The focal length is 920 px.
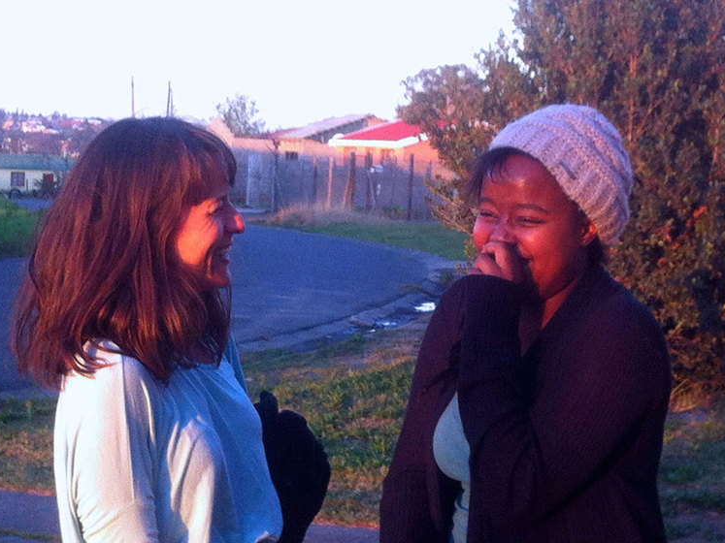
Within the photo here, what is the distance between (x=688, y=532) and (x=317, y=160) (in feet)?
105

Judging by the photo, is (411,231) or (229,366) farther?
(411,231)

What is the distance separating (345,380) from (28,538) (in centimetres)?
362

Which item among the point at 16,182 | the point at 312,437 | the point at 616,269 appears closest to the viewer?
the point at 312,437

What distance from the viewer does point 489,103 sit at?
21.9 ft

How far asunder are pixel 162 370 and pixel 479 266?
67 cm

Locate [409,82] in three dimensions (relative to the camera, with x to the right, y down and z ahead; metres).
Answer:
(0.42, -1.70, 8.33)

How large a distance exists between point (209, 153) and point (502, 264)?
26.6 inches

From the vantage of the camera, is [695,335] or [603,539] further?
[695,335]

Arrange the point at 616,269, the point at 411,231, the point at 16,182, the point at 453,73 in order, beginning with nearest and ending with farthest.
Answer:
the point at 616,269, the point at 453,73, the point at 411,231, the point at 16,182

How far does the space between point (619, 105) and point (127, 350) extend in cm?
493

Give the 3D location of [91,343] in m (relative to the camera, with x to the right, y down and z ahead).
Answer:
(-0.53, 0.14, 1.82)

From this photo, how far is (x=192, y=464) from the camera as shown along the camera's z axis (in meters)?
1.81

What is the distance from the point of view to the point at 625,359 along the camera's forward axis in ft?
5.73

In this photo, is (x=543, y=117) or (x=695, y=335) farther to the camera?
(x=695, y=335)

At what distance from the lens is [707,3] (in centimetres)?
616

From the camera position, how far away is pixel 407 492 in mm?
2022

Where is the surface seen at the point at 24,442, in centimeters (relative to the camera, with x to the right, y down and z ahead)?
(-248, 126, 677)

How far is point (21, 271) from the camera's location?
2.19 m

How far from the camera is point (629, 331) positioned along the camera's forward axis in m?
1.78

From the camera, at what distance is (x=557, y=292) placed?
1962 millimetres

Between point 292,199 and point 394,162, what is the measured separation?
15.9 ft

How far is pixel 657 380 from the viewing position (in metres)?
1.76
